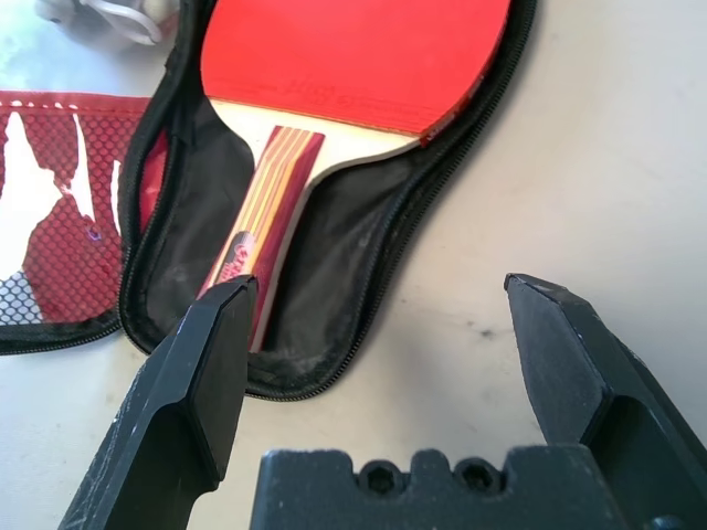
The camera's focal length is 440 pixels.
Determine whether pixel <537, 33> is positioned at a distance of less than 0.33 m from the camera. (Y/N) Y.
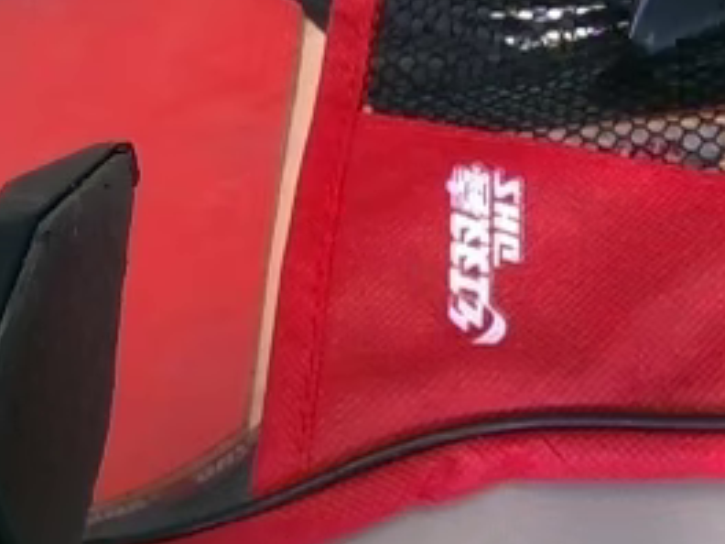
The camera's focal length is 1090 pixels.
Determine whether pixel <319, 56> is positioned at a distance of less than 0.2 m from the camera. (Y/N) N.
